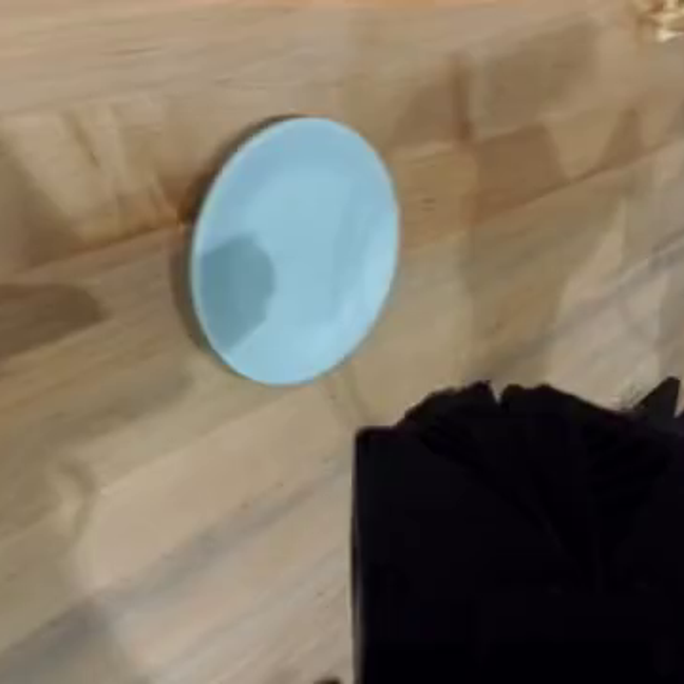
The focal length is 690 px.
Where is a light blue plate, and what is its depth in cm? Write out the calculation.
Location: (295, 238)
Opposite edges: (252, 379), (337, 125)
Span in the image = √((337 - 252)² + (379 - 125)²) = 268 px
Real span ≈ 11.3 cm
Distance from the camera = focal length × real span / span in the image = 690 × 11.3 / 268 = 29.1 cm
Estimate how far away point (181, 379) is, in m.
0.28
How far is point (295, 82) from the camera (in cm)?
27.7
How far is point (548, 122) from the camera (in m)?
0.41
